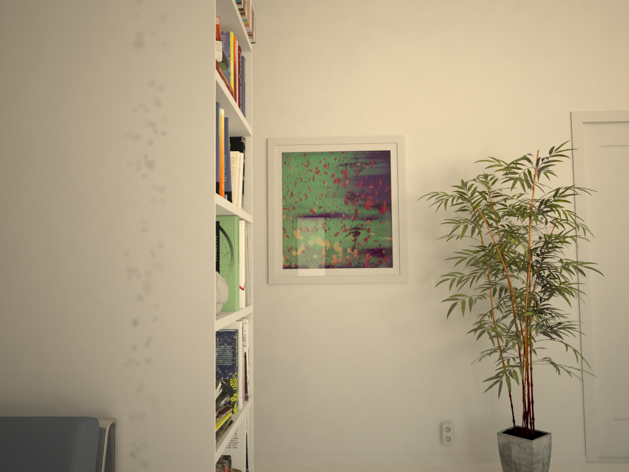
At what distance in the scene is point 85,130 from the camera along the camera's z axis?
154 cm

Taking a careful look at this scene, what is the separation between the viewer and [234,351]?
190 centimetres

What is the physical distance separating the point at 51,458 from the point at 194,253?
0.59 m

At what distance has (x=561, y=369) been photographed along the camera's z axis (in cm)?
314

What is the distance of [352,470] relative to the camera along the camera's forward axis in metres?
3.03

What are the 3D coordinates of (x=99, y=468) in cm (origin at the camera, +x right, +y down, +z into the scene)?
(-54, 59, 135)

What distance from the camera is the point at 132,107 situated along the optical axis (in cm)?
154

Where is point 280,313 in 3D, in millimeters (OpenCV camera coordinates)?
(-202, 484, 3224)

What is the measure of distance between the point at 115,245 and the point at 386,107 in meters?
2.17

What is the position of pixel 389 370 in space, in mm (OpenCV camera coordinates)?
(436, 810, 3179)

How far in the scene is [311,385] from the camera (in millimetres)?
3189

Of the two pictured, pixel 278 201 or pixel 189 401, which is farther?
pixel 278 201

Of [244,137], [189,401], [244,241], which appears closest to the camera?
[189,401]

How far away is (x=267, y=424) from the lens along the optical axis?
3.18 metres

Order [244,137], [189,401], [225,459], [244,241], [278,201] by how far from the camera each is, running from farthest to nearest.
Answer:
1. [278,201]
2. [244,137]
3. [244,241]
4. [225,459]
5. [189,401]

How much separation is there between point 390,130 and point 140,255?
6.91ft

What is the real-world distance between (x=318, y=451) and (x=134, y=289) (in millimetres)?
2063

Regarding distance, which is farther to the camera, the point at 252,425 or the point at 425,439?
the point at 425,439

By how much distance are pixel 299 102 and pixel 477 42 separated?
113cm

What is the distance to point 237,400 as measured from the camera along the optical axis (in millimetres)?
1913

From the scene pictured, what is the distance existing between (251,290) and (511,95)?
2.07 meters

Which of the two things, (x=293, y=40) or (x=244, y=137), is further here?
(x=293, y=40)

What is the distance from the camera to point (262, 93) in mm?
3316
